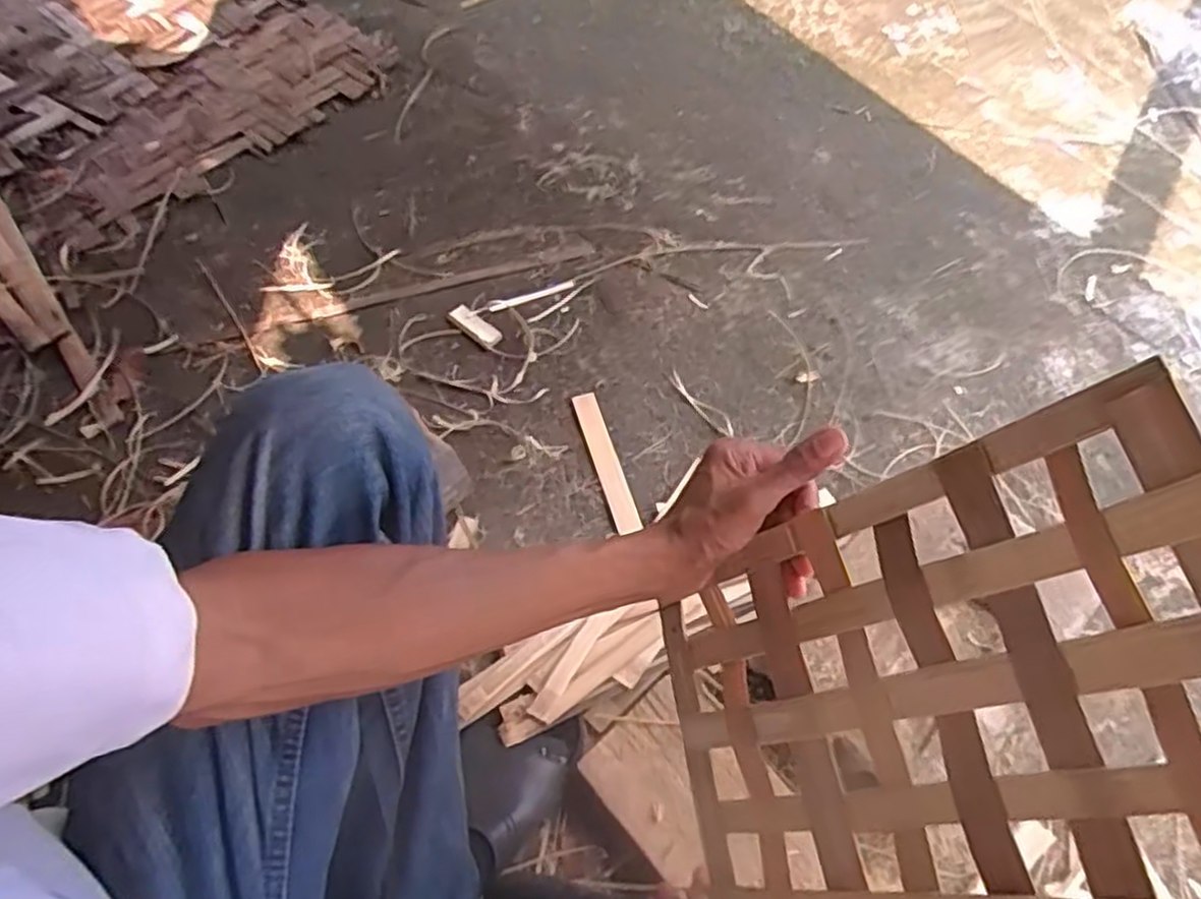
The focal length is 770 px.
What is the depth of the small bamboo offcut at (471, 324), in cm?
97.4
